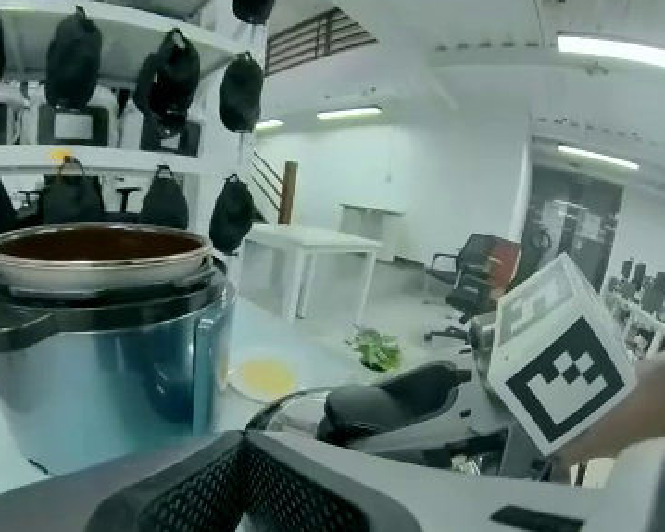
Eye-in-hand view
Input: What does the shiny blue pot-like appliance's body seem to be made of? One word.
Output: Metal
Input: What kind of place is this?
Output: An indoor office or lab space
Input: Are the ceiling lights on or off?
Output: The ceiling lights are on.
Input: Range to the point at (399, 91)? Report lengths in cm. Use a full sentence.
Output: From the lens, the point at (399, 91) is about 415.6 cm away.
Input: The cooker at (102, 334) — depth? Report lengths in cm. Use a full sentence.
Output: From where the picture was taken, the cooker at (102, 334) is about 12.7 cm away.
